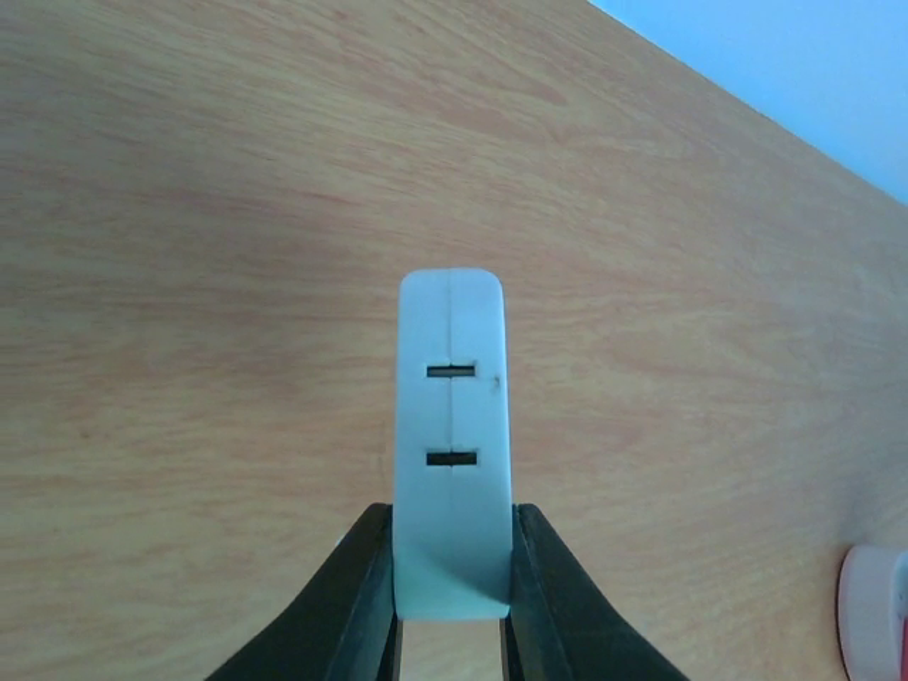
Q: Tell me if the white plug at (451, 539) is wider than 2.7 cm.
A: no
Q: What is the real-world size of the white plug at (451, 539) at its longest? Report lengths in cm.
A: around 5.1 cm
